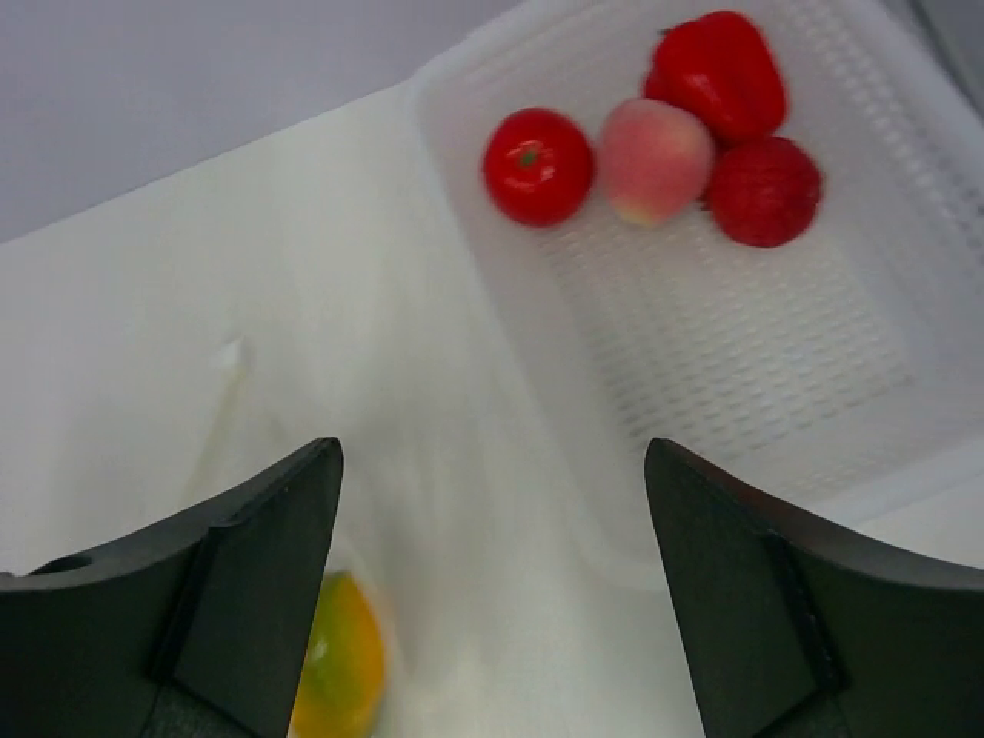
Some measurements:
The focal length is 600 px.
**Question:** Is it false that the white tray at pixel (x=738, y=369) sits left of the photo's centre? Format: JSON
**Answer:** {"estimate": "yes"}

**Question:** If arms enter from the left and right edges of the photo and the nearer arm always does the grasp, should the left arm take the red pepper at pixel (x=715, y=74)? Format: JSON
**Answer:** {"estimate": "no"}

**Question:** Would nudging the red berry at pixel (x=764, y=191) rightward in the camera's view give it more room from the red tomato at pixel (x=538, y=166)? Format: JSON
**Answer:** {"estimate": "yes"}

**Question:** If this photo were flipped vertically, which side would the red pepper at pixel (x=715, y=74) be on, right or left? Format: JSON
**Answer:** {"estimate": "right"}

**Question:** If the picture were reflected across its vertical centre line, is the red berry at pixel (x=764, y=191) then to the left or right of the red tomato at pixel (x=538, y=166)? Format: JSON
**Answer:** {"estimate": "left"}

